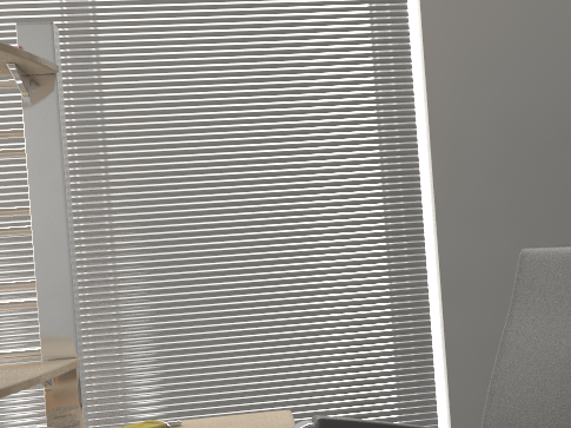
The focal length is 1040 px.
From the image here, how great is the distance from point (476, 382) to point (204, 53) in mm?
1261

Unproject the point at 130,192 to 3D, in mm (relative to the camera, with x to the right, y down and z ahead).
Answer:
(-445, -60, 3103)

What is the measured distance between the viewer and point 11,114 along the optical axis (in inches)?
121

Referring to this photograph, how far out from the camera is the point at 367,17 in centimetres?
315

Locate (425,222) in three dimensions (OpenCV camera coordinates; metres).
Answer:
(0.43, 0.03, 3.22)

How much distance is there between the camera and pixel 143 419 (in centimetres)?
307

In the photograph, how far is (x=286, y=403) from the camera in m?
3.10

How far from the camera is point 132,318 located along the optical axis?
309 cm

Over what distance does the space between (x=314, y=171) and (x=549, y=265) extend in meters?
1.43

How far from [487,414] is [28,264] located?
167 cm

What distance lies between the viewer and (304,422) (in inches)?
69.9

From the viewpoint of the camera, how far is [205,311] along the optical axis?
122 inches

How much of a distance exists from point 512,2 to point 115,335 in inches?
60.2

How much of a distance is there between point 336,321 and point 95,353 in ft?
2.29

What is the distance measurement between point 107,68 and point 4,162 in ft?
1.29

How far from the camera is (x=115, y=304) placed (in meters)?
3.08

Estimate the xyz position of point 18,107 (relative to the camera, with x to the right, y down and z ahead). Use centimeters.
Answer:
(-75, -30, 309)

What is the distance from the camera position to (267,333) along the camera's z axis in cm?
310
